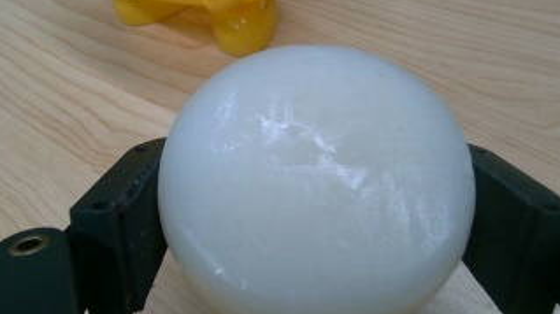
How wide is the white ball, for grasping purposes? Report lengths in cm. Looks like 6.0cm.
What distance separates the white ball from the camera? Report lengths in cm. Around 6.8cm.
